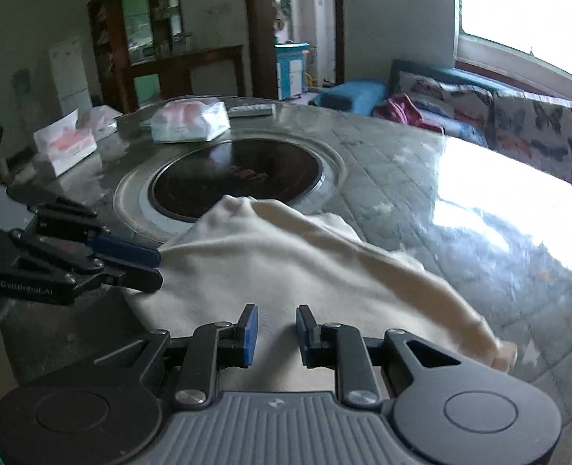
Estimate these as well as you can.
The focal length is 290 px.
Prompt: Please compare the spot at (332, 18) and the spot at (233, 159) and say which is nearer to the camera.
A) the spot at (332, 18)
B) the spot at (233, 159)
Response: B

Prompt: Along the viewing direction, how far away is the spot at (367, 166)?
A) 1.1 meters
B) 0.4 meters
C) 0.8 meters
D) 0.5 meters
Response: B

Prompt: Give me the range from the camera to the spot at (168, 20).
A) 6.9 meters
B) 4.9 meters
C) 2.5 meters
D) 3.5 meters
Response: C

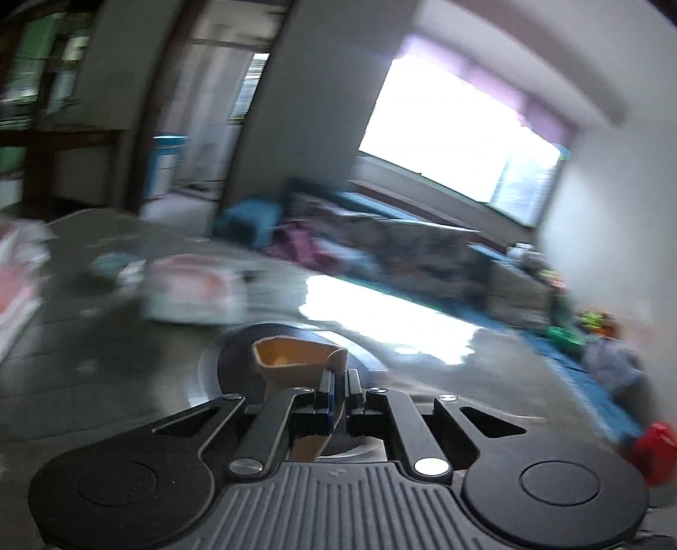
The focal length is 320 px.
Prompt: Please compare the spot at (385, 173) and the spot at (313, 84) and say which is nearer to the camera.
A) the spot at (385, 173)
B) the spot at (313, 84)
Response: B

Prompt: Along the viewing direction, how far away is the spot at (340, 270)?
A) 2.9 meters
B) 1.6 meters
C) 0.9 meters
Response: B

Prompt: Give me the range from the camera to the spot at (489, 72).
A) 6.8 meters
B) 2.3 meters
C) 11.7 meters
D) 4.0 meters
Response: B

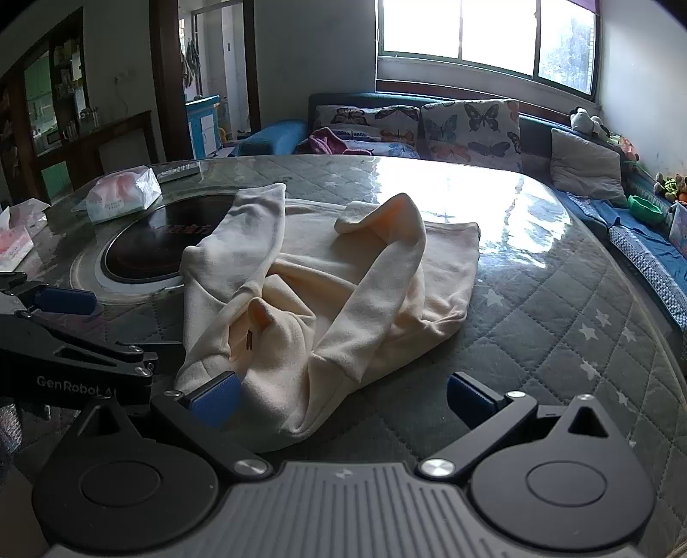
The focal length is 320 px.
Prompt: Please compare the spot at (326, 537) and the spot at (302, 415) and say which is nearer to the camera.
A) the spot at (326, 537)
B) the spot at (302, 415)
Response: A

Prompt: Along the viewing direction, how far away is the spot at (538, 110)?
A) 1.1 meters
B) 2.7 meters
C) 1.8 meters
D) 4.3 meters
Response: C

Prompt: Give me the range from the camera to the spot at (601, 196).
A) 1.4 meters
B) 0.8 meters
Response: A

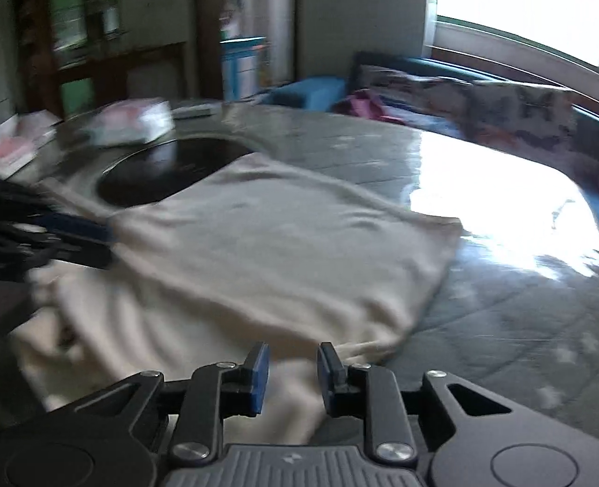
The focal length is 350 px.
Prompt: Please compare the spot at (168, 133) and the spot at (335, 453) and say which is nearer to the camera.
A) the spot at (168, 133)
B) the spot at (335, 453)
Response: B

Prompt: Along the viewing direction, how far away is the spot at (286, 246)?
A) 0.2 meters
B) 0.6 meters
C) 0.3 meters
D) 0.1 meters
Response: C

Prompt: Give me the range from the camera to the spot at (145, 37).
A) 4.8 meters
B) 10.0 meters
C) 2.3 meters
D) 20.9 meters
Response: C

